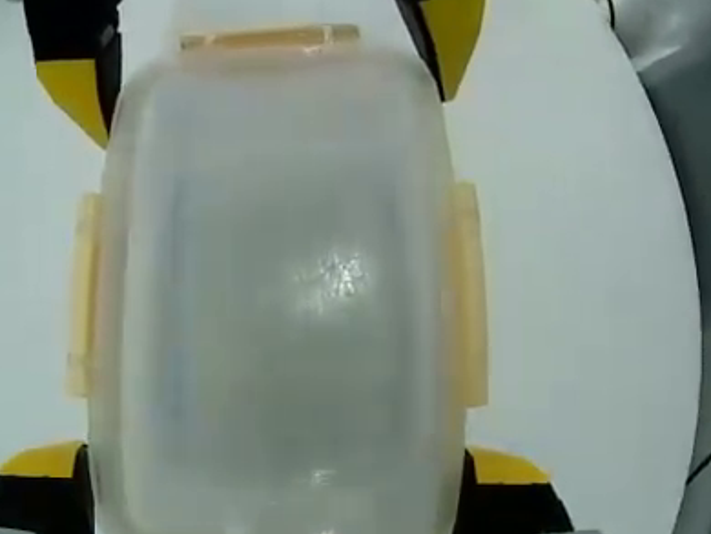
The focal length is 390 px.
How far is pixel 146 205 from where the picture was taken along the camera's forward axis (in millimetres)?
126

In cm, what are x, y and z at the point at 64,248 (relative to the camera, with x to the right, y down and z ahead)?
(-15.2, -1.0, 16.2)

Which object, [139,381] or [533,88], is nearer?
[139,381]

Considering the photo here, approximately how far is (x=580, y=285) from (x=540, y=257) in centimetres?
3.1

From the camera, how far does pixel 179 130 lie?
0.131m

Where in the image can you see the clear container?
(272, 305)

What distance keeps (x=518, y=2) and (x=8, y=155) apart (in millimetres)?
384

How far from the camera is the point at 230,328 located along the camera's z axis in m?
0.122

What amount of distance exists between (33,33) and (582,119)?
0.279 metres

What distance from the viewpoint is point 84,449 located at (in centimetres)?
7.7

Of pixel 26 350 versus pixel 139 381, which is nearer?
pixel 139 381

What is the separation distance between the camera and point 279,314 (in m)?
0.125

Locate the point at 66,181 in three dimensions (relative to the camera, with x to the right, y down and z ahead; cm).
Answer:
(-16.0, -5.0, 16.9)

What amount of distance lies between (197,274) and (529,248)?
15.8 cm

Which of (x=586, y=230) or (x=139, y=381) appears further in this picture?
(x=586, y=230)

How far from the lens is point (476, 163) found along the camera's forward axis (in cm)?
19.2

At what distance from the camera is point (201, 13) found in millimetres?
198

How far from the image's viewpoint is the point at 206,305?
12.4cm
